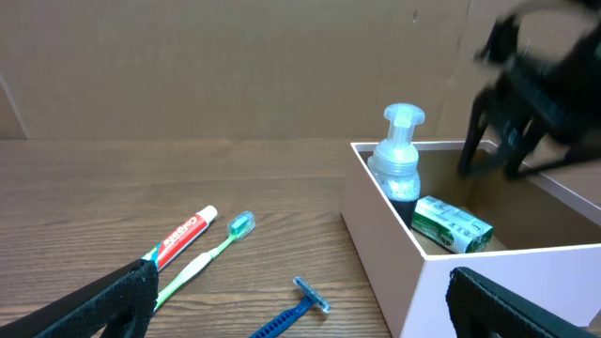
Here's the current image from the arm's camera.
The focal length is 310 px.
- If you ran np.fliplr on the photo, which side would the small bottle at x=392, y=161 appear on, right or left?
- left
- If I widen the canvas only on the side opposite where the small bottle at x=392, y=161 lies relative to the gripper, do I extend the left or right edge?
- left
